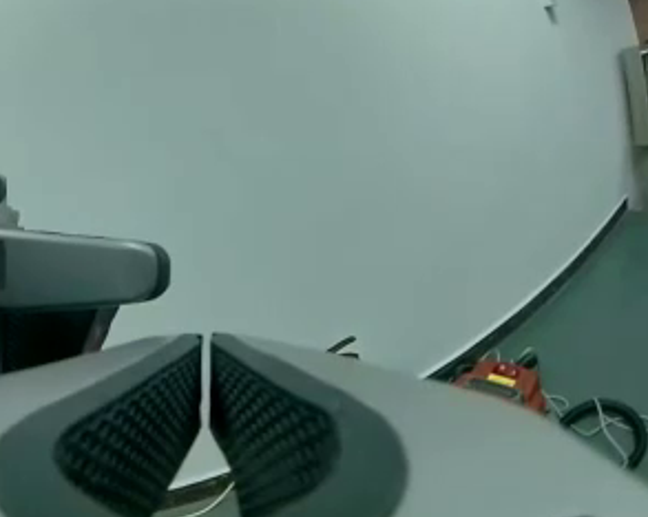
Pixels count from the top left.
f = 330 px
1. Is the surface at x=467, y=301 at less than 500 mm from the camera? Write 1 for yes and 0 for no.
0
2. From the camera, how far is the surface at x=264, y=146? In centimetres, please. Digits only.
76.7
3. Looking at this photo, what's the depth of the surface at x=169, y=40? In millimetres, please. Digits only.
582
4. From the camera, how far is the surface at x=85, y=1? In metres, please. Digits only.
0.454
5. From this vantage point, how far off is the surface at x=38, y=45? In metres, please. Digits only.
0.433
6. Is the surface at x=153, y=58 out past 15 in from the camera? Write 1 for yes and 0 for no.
1
